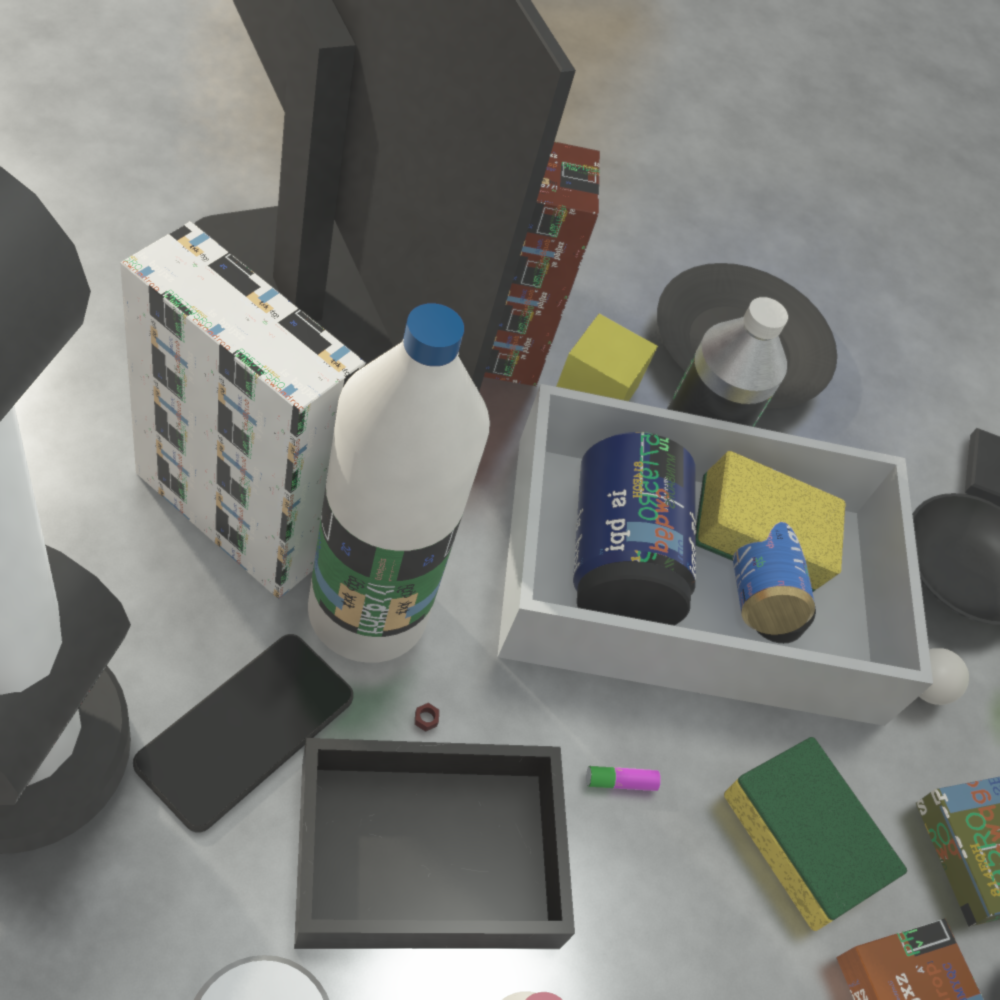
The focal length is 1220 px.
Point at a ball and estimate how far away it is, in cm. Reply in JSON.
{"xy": [946, 677], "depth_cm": 91.2}
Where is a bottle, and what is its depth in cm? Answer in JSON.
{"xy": [396, 490], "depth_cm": 68.8}
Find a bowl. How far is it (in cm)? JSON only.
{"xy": [960, 554], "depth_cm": 102.7}
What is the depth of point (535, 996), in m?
0.632
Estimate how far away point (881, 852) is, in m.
0.829
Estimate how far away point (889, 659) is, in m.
0.919
